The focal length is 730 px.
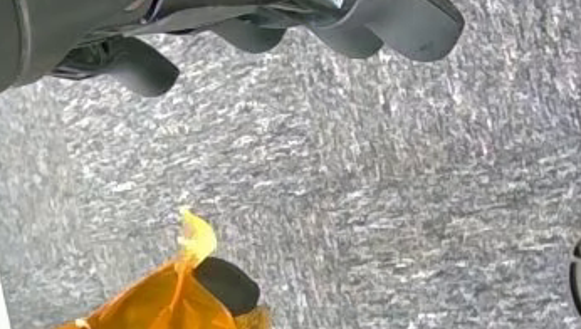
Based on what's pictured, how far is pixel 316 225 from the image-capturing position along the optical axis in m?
0.85

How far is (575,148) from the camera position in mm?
652

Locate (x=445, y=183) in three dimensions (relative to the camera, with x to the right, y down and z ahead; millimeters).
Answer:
(155, 21, 740)

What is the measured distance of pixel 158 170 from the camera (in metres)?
1.02

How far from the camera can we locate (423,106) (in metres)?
0.75

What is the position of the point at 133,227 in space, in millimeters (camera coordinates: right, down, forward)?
(-236, 95, 1072)

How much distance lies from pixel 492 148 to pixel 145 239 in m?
0.55

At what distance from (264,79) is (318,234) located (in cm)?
19.7

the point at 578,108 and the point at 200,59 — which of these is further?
the point at 200,59

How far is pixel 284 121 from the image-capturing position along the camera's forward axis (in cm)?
86.9

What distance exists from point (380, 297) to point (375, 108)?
209mm

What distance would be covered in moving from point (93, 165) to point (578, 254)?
29.06 inches

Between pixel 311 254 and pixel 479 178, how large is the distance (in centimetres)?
23.4

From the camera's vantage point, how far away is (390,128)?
777 millimetres

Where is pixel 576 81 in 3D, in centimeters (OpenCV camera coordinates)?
(24.6, -7.1, 64.5)

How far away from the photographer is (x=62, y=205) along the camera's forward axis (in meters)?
1.18

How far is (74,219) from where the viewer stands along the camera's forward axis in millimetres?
1166

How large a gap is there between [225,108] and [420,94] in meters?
0.28

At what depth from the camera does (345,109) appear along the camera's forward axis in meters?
0.81
